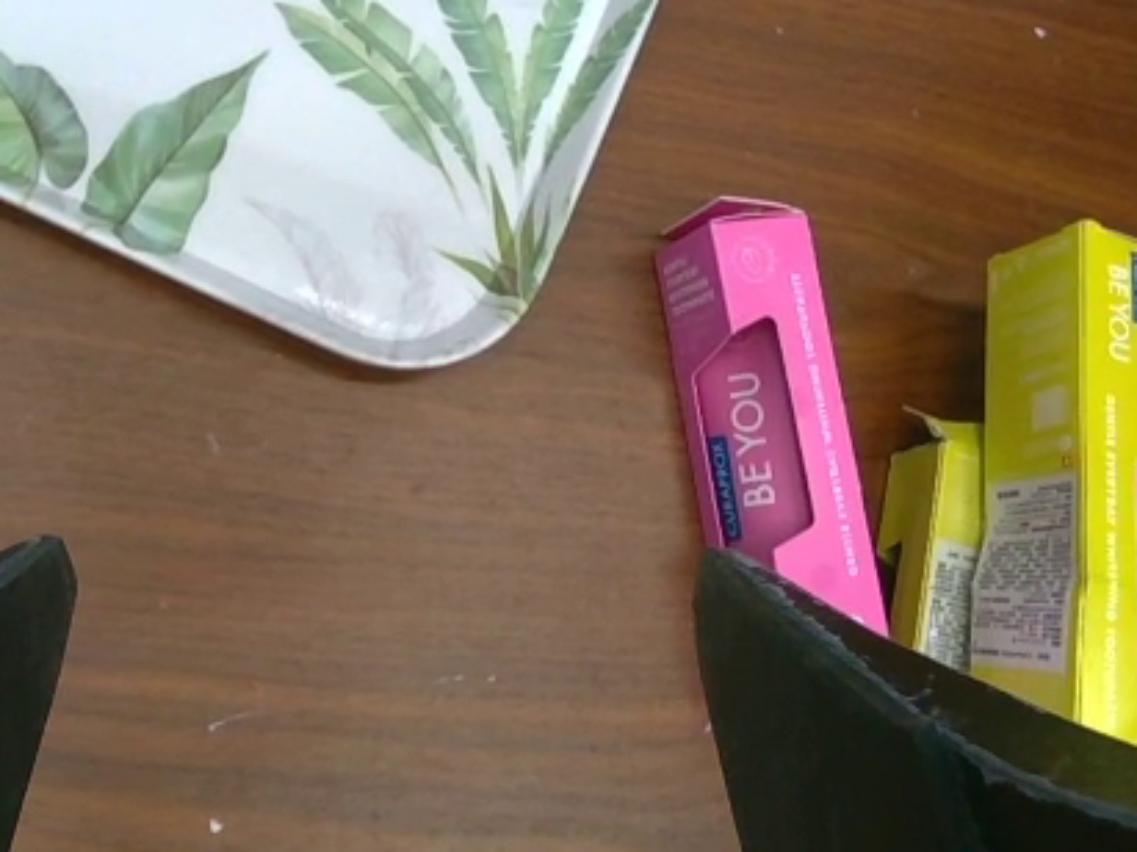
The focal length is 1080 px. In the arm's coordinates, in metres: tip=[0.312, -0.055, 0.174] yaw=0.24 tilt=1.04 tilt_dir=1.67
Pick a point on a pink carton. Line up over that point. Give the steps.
Pink carton: pixel (773, 466)
Where the gripper would land: (271, 580)
Error right in the picture ~ 0.142 m
Error up in the picture ~ 0.033 m
Picture right, in the arm's axes = (cos(yaw), sin(yaw)) = (cos(0.24), sin(0.24)) = (0.971, 0.238)
Picture up, in the arm's axes = (-sin(yaw), cos(yaw)) = (-0.238, 0.971)
Move = error right * picture right + error up * picture up = 0.142 * (0.971, 0.238) + 0.033 * (-0.238, 0.971) = (0.130, 0.066) m
Target = tip + move = (0.312, -0.055) + (0.130, 0.066) = (0.442, 0.011) m
Length of the move = sqrt(0.130**2 + 0.066**2) = 0.146 m
Lined up before the move (within 0.02 m)? 0.146 >= 0.02, so no
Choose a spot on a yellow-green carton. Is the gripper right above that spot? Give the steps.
Yellow-green carton: pixel (1074, 300)
Where the gripper would land: (271, 580)
Error right in the picture ~ 0.215 m
Error up in the picture ~ 0.077 m
Picture right, in the arm's axes = (cos(yaw), sin(yaw)) = (cos(0.24), sin(0.24)) = (0.971, 0.238)
Picture up, in the arm's axes = (-sin(yaw), cos(yaw)) = (-0.238, 0.971)
Move = error right * picture right + error up * picture up = 0.215 * (0.971, 0.238) + 0.077 * (-0.238, 0.971) = (0.190, 0.126) m
Target = tip + move = (0.312, -0.055) + (0.190, 0.126) = (0.502, 0.071) m
Length of the move = sqrt(0.190**2 + 0.126**2) = 0.228 m
Lined up (within 0.02 m)? 0.228 >= 0.02, so no
